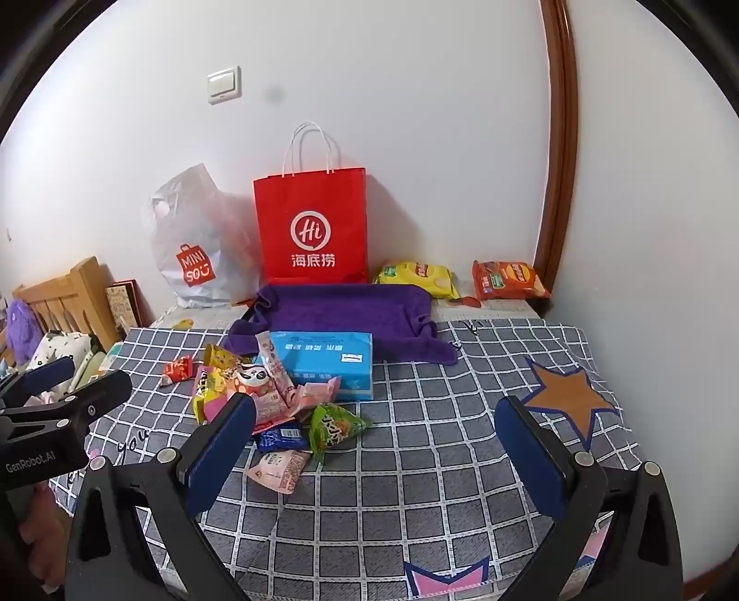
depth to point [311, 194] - 0.514 metres
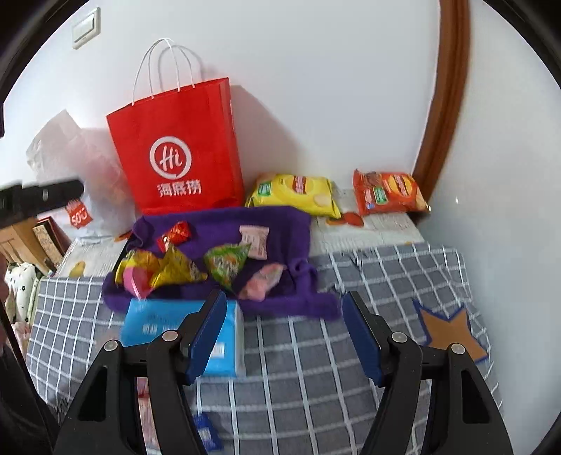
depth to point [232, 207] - 0.408 metres
